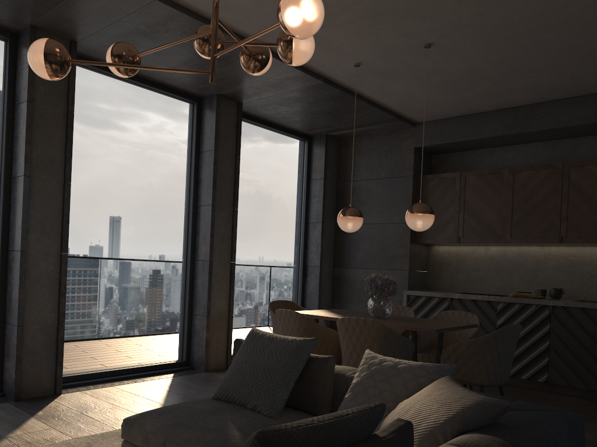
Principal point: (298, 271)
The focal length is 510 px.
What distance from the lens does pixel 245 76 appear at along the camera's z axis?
16.4ft

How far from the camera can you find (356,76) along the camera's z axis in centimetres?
471

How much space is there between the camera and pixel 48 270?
429cm

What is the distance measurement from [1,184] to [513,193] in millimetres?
5114

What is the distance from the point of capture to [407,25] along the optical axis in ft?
12.9

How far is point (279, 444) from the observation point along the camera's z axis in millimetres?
1197

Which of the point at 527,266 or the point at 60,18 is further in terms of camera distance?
the point at 527,266

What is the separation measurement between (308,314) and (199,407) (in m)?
1.86

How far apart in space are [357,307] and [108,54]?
480 cm

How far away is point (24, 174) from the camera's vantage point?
4.10 metres

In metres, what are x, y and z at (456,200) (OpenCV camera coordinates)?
(1.91, -0.85, 6.23)

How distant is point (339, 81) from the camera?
5.15 meters

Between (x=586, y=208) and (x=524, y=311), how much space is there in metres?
1.23

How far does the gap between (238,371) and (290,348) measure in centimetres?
33

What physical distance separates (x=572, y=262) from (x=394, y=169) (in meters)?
2.36

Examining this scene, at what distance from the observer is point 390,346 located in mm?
3579

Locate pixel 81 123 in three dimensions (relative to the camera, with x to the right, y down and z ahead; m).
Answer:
(-2.00, -1.35, 4.73)

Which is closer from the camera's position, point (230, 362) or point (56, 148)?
point (56, 148)

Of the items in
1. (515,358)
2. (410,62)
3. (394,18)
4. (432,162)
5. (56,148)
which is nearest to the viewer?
(394,18)

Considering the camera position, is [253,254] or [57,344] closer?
[57,344]

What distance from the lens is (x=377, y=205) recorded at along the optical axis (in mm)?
6801

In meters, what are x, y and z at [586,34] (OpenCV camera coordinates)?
(2.21, -1.81, 3.95)

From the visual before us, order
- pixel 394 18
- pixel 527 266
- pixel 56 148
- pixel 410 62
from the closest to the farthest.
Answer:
1. pixel 394 18
2. pixel 56 148
3. pixel 410 62
4. pixel 527 266
